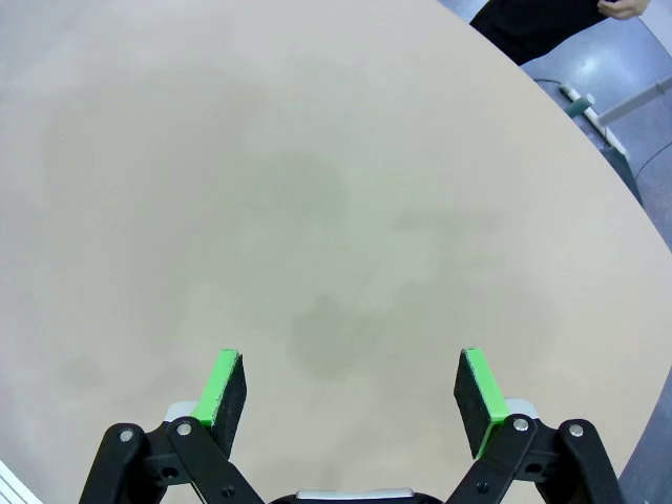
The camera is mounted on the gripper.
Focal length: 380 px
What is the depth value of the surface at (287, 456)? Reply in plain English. From where the picture was taken, the surface at (287, 456) is about 24.1 cm away.
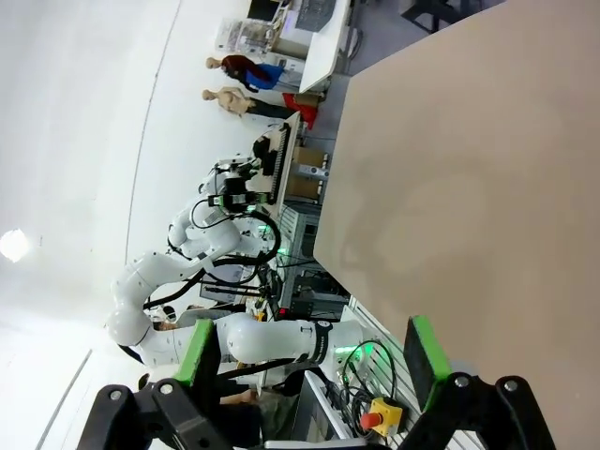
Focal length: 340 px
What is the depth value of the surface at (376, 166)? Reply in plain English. From where the picture was taken, the surface at (376, 166) is about 76.5 cm away.
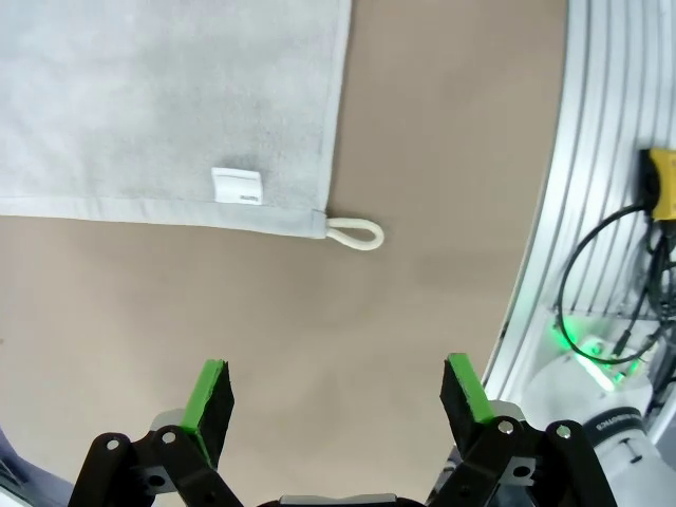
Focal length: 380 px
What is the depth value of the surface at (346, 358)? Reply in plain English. From where the picture was taken, the surface at (346, 358) is about 28.0 cm away.
